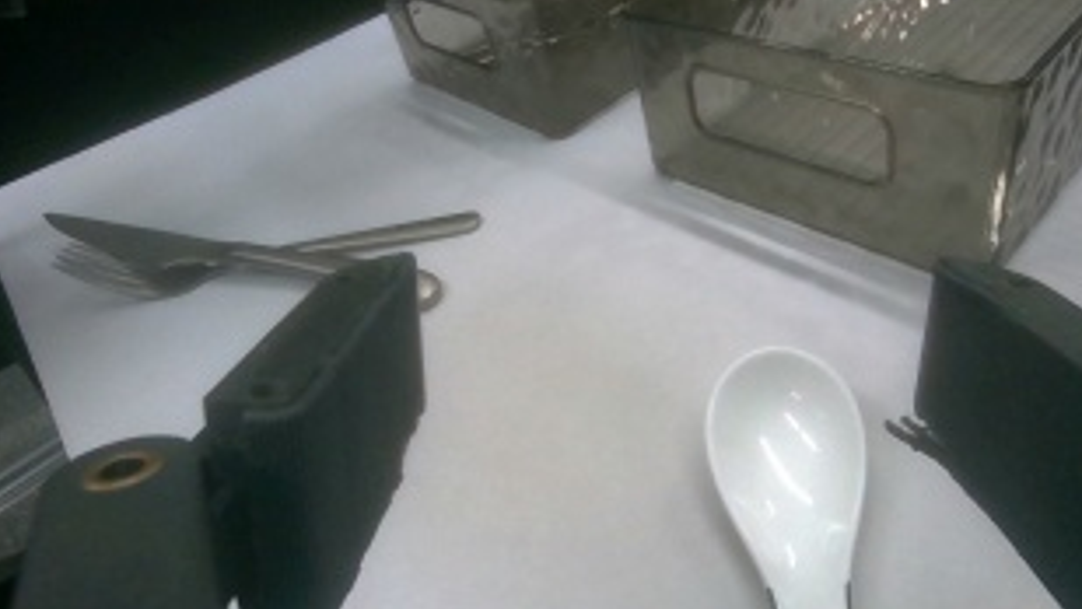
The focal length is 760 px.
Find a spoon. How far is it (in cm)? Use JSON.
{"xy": [786, 432], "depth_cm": 21.7}
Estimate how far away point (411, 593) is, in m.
0.210
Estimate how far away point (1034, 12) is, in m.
0.389
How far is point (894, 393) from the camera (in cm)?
23.0
